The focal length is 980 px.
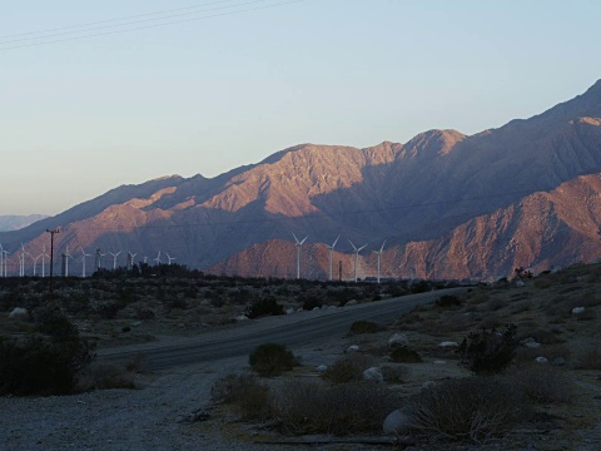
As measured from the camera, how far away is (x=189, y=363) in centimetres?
3485

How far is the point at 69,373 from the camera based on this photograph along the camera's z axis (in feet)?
77.4

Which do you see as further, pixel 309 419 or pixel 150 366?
pixel 150 366

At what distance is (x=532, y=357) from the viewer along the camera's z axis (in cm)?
2893

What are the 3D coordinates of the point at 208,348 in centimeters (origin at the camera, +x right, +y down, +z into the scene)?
(-397, 532, 4210)

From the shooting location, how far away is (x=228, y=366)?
1276 inches

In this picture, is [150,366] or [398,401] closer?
[398,401]

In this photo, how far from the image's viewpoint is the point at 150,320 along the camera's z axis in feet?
197

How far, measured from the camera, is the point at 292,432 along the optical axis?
593 inches

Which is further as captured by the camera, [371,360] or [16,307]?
[16,307]

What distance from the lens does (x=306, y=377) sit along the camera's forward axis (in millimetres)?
25549

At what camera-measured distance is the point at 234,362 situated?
34.2 meters

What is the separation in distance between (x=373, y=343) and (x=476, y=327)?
578 cm

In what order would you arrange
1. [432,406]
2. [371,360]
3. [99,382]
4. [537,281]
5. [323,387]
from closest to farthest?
[432,406], [323,387], [99,382], [371,360], [537,281]

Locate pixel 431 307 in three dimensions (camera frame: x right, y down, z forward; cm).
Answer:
(750, 470, 5606)

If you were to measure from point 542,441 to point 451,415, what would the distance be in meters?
1.36

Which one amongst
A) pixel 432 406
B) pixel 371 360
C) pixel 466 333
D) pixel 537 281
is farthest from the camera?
pixel 537 281

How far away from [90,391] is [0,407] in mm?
3778

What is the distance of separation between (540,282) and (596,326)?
1562 centimetres

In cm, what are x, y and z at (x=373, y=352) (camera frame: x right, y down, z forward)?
(274, 476, 3665)

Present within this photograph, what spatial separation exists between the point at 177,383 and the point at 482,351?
27.2 feet

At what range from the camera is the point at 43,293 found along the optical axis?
76.3 metres

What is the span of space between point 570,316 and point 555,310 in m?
1.94
